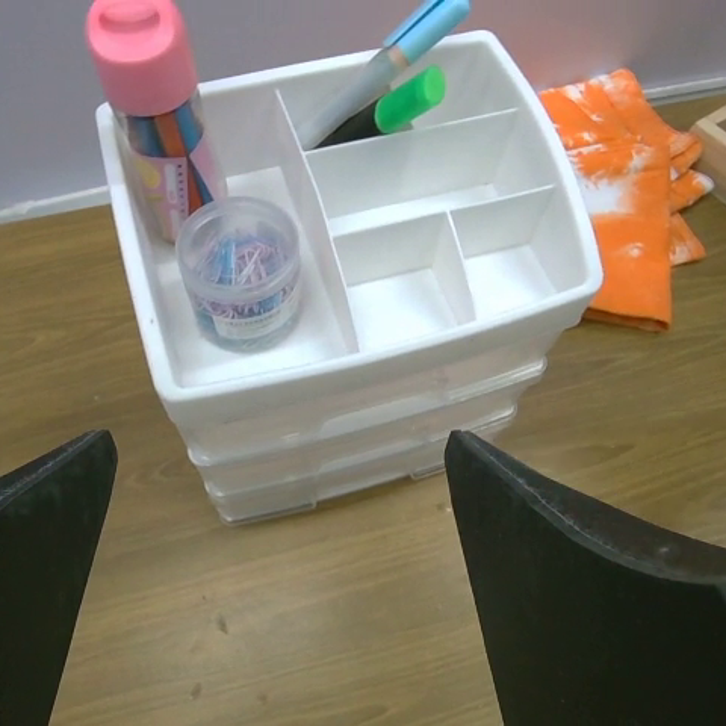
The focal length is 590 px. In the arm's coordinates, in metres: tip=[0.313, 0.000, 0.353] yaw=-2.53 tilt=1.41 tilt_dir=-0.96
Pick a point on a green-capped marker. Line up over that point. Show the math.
Green-capped marker: at (409, 100)
Where the gripper would land: (300, 626)
Offset right in the picture ≈ 0.060 m
Offset up in the picture ≈ 0.208 m
Picture right, in the arm's axes = (cos(yaw), sin(yaw)) = (cos(-2.53), sin(-2.53)) = (-0.819, -0.574)
Picture up, in the arm's axes = (-sin(yaw), cos(yaw)) = (0.574, -0.819)
Move = offset right · picture right + offset up · picture up = 0.060 · (-0.819, -0.574) + 0.208 · (0.574, -0.819) = (0.070, -0.205) m
New position = tip + move = (0.313, 0.000) + (0.070, -0.205) = (0.383, -0.205) m
Length of the move = √(0.070² + (-0.205)²) = 0.217 m
Lined up before moving (within 0.02 m)? 0.217 ≥ 0.02, so no
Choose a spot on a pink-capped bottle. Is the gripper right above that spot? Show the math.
Pink-capped bottle: at (153, 94)
Where the gripper would land: (300, 626)
Offset right in the picture ≈ -0.058 m
Offset up in the picture ≈ 0.174 m
Picture right, in the arm's axes = (cos(yaw), sin(yaw)) = (cos(-2.53), sin(-2.53)) = (-0.819, -0.574)
Picture up, in the arm's axes = (-sin(yaw), cos(yaw)) = (0.574, -0.819)
Move = offset right · picture right + offset up · picture up = -0.058 · (-0.819, -0.574) + 0.174 · (0.574, -0.819) = (0.147, -0.109) m
New position = tip + move = (0.313, 0.000) + (0.147, -0.109) = (0.460, -0.109) m
Length of the move = √(0.147² + (-0.109)²) = 0.183 m
Lined up (within 0.02 m)? 0.183 ≥ 0.02, so no
